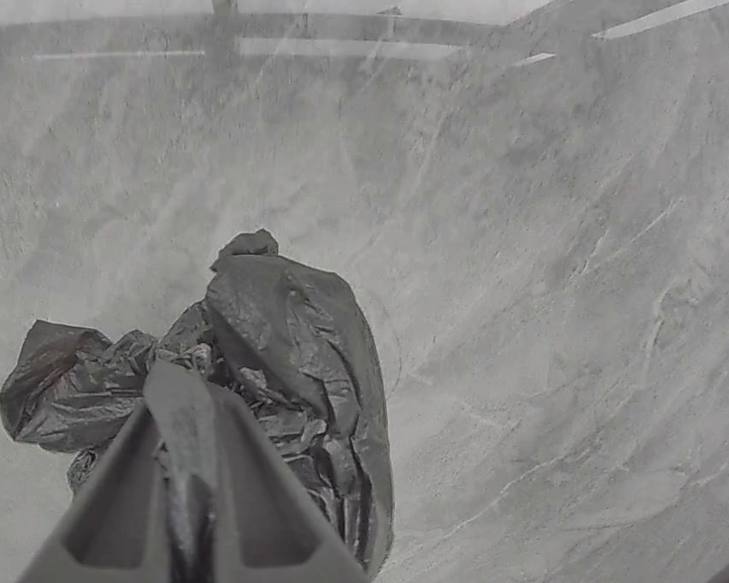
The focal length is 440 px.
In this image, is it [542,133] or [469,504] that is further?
[469,504]

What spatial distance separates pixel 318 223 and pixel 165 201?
51 mm

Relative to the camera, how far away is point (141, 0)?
0.109 m

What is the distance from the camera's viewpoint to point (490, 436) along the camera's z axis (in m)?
0.192

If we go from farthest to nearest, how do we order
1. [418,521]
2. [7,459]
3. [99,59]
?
[418,521] → [7,459] → [99,59]

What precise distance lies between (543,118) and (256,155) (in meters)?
0.104

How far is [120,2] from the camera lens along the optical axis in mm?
107

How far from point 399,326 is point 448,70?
8.8cm

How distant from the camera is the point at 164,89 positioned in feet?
0.395

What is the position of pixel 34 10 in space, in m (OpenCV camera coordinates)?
(-0.105, -0.091, 0.099)

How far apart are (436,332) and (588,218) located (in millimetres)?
72

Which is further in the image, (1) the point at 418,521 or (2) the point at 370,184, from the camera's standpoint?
(1) the point at 418,521

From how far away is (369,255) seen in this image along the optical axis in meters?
0.155

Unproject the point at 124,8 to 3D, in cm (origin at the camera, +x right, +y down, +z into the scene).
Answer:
(-7.2, -9.0, 10.8)

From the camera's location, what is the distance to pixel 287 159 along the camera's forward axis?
138 mm

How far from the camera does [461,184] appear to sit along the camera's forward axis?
0.156 metres

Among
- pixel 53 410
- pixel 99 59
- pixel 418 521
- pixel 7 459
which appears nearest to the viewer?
pixel 53 410

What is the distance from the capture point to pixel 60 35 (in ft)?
0.343

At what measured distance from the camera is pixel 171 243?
5.37 inches

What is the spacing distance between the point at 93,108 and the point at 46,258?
56 mm

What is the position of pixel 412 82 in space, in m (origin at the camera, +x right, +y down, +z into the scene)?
(0.019, -0.066, 0.142)

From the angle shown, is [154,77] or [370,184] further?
[370,184]
